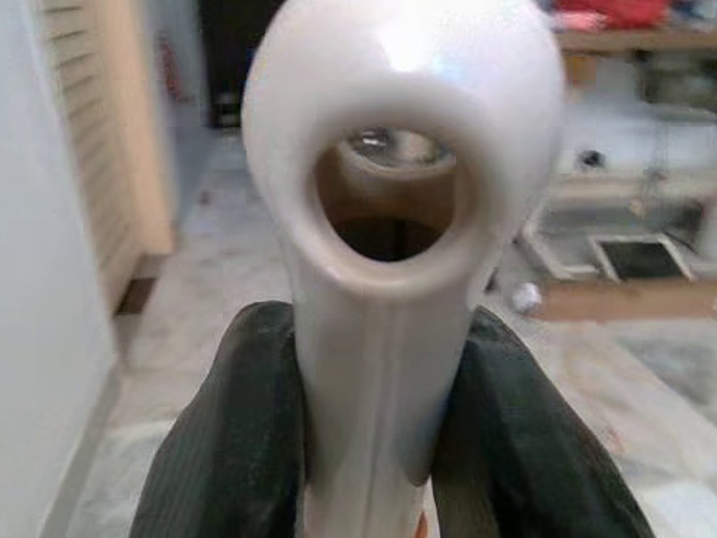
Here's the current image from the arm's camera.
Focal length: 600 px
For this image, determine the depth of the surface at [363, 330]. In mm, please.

64

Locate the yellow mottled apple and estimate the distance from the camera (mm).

No yellow mottled apple in view

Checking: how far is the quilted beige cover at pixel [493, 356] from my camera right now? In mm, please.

Not in the image

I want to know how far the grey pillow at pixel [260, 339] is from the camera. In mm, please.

No grey pillow visible

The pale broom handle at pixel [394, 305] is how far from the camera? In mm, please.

62

